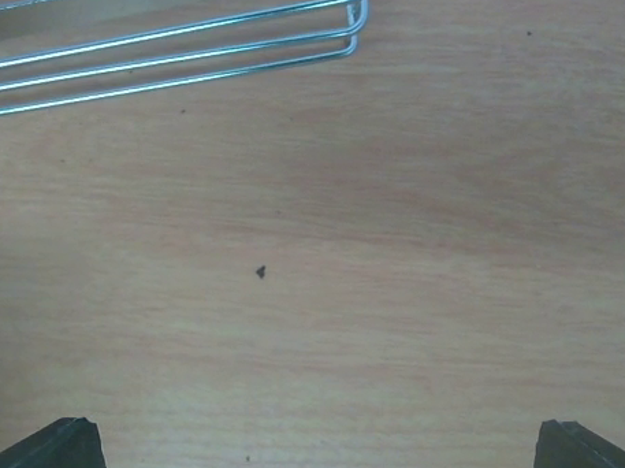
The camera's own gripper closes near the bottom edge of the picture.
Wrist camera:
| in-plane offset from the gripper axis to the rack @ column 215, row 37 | Left 5 cm, then up 6 cm. |
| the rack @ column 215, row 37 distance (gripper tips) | 23 cm. |
